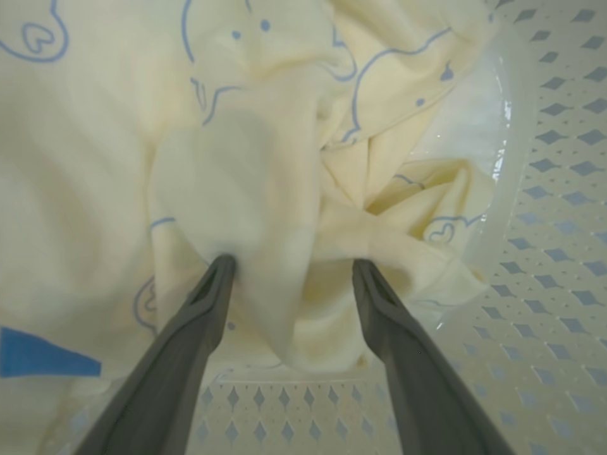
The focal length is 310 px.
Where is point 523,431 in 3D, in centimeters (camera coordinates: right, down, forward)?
(7.6, 7.1, 10.9)

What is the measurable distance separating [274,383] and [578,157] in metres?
0.16

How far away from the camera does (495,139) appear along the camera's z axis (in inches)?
5.22

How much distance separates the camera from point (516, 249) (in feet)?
0.42

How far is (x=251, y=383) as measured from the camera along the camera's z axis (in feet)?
0.51

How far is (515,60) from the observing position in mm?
116

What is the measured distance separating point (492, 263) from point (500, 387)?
4.9cm

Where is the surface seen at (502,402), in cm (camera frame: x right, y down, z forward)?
(7.5, 6.6, 11.9)

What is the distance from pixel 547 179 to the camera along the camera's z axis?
0.387 ft

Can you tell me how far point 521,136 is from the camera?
0.12m

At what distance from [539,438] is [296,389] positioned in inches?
3.89

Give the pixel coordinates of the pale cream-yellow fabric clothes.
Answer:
(244, 157)

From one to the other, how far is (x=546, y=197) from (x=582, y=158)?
0.73 inches

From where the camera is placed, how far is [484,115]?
0.13m

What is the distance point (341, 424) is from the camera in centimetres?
14.5
